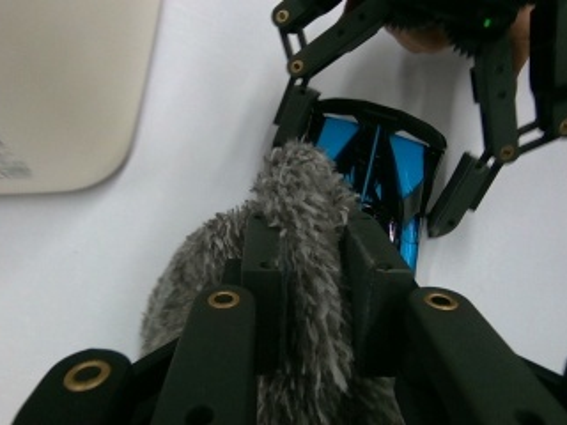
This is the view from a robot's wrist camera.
What depth would a depth sensor at the camera report for the surface at x=123, y=300?
182 millimeters

Report the depth value at the white table cover at x=32, y=266.
189 millimeters

Judging from the image, how far is the white table cover at x=32, y=266 from the grey fluffy cloth at x=298, y=200?
156 millimeters

Is the surface at x=248, y=310 nearer the camera than the grey fluffy cloth at x=298, y=200 is?
Yes

How far from the surface at x=546, y=266 is the surface at x=183, y=75?
234 millimeters

Are the camera and the surface at x=183, y=75 less than 500 millimeters apart?
Yes

Tell me the distance between the camera and the surface at x=546, y=266.
191 millimeters

